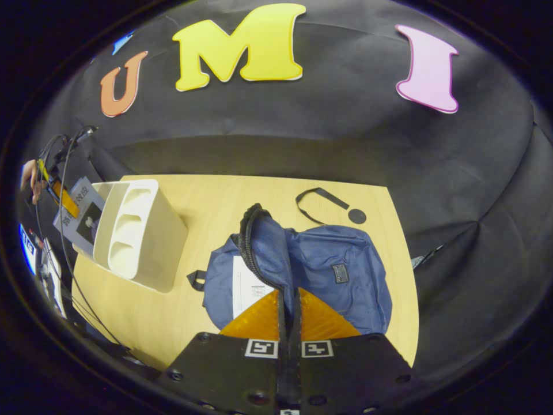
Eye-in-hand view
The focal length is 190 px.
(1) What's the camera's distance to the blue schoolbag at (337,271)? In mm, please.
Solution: approximately 368 mm
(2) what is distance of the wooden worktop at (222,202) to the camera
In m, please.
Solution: approximately 0.577 m
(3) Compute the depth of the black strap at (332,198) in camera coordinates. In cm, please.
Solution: approximately 57.1 cm
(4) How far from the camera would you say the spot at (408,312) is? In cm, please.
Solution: approximately 29.7 cm
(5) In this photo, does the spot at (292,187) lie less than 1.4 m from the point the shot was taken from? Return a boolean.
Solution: true
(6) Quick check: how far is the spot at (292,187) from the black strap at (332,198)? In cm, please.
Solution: approximately 13.5 cm
